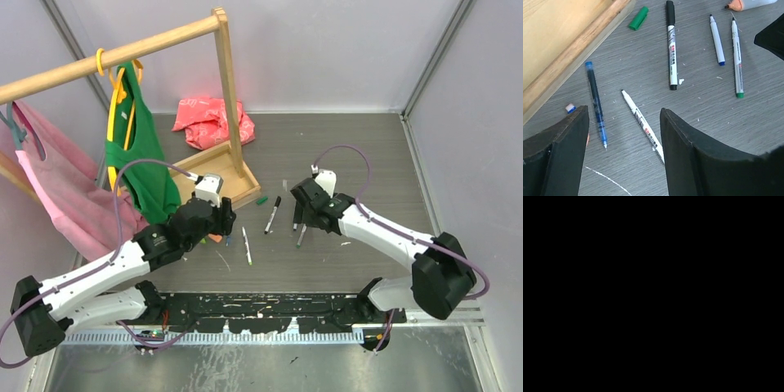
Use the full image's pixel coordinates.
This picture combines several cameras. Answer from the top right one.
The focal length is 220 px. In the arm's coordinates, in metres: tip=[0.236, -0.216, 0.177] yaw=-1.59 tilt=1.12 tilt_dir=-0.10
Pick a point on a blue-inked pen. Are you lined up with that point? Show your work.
Blue-inked pen: at (596, 103)
Going straight down, the gripper lands at: (603, 124)
Gap right in the image ~ -0.012 m
Gap up in the image ~ 0.029 m
Image right, in the arm's axes = (cos(yaw), sin(yaw)) = (cos(-1.59), sin(-1.59)) = (-0.019, -1.000)
Image up, in the arm's axes = (-sin(yaw), cos(yaw)) = (1.000, -0.019)
Move = gap right * image right + gap up * image up = -0.012 * (-0.019, -1.000) + 0.029 * (1.000, -0.019) = (0.029, 0.011) m
Goal = tip + move = (0.236, -0.216) + (0.029, 0.011) = (0.265, -0.205) m
Length of the move = sqrt(0.029**2 + 0.011**2) = 0.031 m
Lined up (within 0.02 m)? 0.031 >= 0.02, so no
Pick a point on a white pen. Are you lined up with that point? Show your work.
White pen: at (643, 127)
Going straight down, the gripper lands at: (603, 124)
Gap right in the image ~ 0.054 m
Gap up in the image ~ -0.002 m
Image right, in the arm's axes = (cos(yaw), sin(yaw)) = (cos(-1.59), sin(-1.59)) = (-0.019, -1.000)
Image up, in the arm's axes = (-sin(yaw), cos(yaw)) = (1.000, -0.019)
Move = gap right * image right + gap up * image up = 0.054 * (-0.019, -1.000) + (-0.002) * (1.000, -0.019) = (-0.003, -0.054) m
Goal = tip + move = (0.236, -0.216) + (-0.003, -0.054) = (0.233, -0.270) m
Length of the move = sqrt((-0.003)**2 + (-0.054)**2) = 0.054 m
Lined up (within 0.02 m)? 0.054 >= 0.02, so no
